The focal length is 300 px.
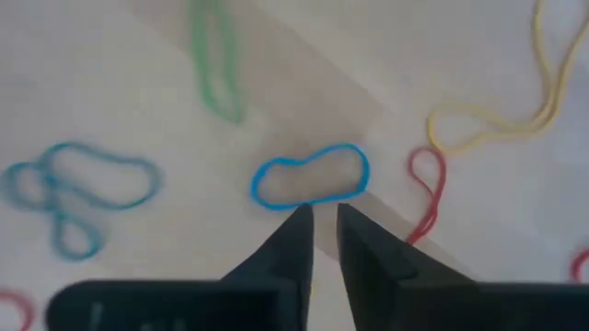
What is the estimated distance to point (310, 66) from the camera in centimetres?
17.2

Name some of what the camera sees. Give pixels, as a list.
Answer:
- blue band [311,176]

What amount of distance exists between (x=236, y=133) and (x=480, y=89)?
0.481 ft

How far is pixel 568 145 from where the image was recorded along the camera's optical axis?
182mm

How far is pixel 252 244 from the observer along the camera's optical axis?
7.30 inches

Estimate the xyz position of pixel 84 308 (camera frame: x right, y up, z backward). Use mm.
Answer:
(-25, -17, -35)

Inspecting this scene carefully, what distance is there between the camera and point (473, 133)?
0.589 feet

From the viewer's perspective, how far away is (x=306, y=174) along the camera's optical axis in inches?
7.10

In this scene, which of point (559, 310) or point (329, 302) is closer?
point (559, 310)

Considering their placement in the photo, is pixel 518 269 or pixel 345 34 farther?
pixel 518 269

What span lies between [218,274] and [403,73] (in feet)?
0.54

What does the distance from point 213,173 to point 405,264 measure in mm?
137

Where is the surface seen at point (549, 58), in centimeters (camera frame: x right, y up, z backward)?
(15.1, 6.3, -17.5)

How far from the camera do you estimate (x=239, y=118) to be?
0.17 metres

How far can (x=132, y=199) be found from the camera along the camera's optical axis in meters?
0.18

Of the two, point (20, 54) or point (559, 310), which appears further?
point (20, 54)

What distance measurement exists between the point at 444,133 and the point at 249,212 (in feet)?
0.41

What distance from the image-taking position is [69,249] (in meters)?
0.18
